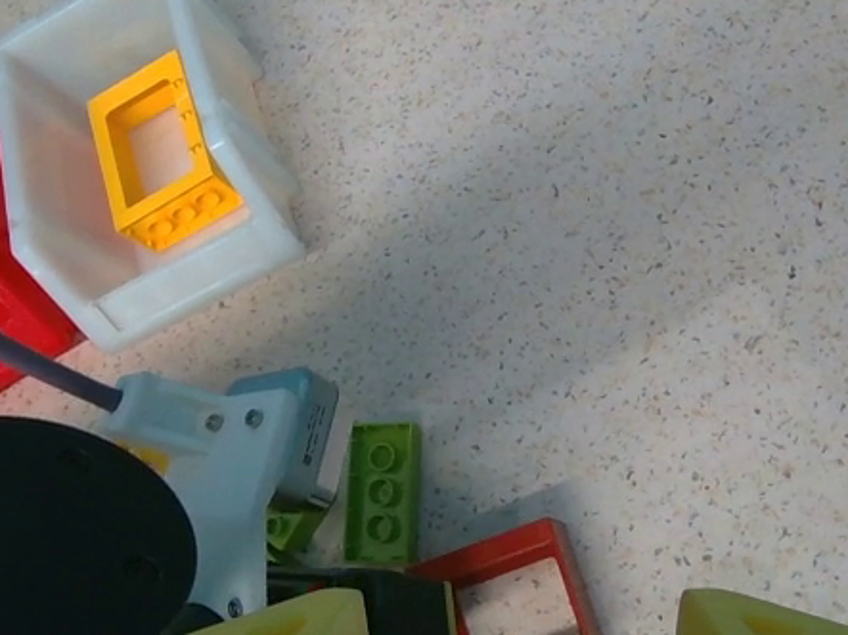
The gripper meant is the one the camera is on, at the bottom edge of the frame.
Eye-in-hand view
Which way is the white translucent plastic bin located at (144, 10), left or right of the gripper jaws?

Left.

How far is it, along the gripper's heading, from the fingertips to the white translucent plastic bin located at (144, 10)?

About 0.380 m.

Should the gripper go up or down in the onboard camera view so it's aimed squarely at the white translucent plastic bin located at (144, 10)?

Up.

